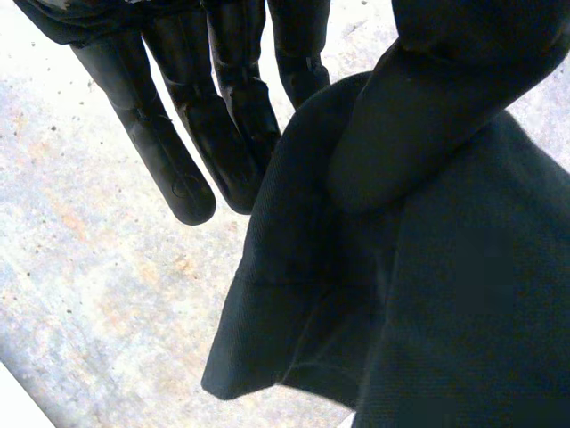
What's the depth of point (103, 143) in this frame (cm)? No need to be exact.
63

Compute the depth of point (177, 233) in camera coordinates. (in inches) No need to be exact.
25

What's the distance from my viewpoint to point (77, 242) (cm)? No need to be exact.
61

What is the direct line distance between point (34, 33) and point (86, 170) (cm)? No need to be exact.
28

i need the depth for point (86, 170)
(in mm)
626

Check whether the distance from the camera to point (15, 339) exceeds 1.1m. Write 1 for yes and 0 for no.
0

